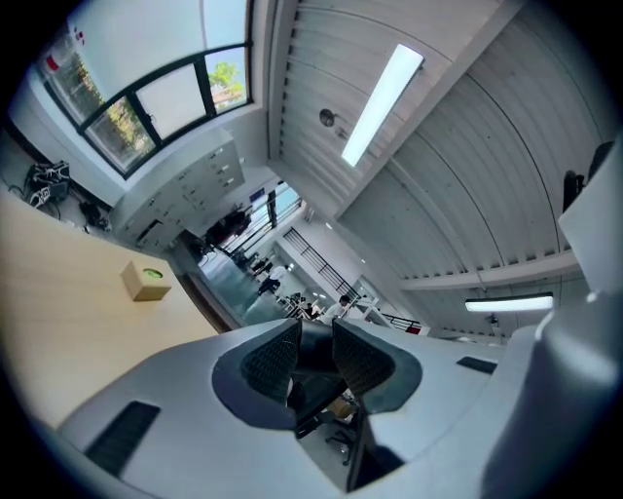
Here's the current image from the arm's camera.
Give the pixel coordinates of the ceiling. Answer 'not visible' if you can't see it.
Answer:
(438, 175)
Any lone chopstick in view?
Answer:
no
